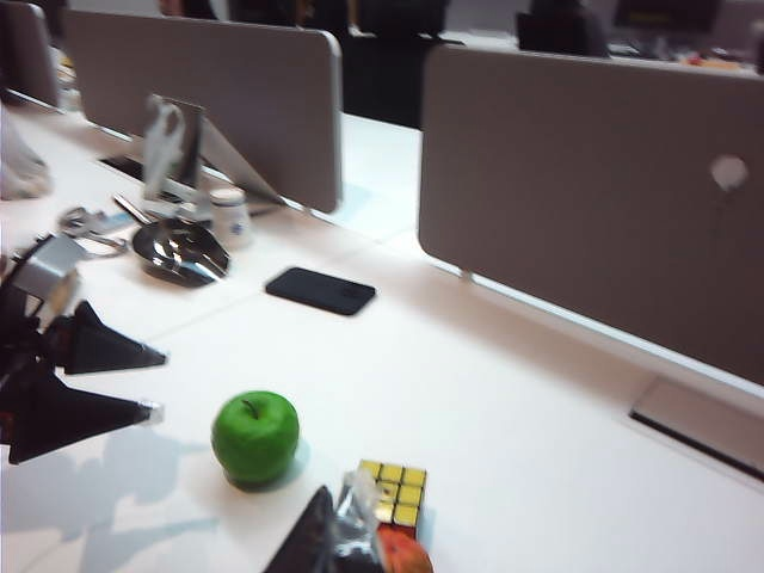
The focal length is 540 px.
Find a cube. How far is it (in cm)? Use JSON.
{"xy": [394, 491], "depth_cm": 43.8}
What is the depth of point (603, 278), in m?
0.69
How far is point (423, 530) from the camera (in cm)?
47.2
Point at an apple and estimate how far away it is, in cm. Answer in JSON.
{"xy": [256, 438], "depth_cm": 47.9}
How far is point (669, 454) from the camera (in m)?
0.55
